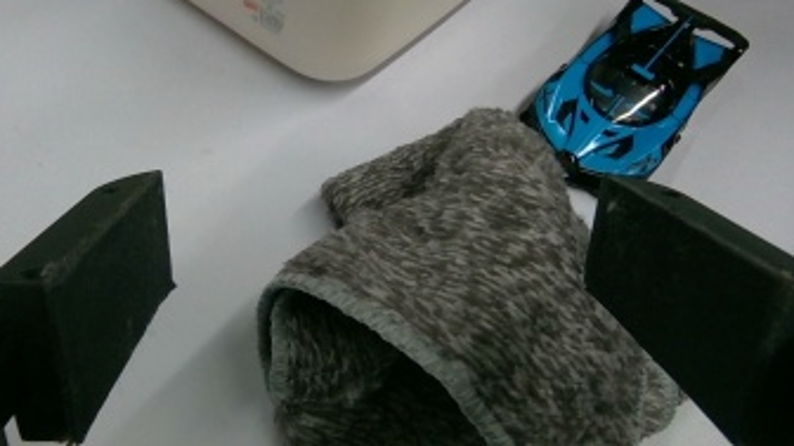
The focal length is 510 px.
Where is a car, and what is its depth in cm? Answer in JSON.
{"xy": [610, 109], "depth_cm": 25.6}
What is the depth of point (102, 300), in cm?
7.4
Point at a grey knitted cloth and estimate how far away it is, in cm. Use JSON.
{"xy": [443, 343], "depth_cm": 11.4}
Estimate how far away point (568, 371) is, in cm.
11.6
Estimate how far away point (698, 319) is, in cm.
7.2
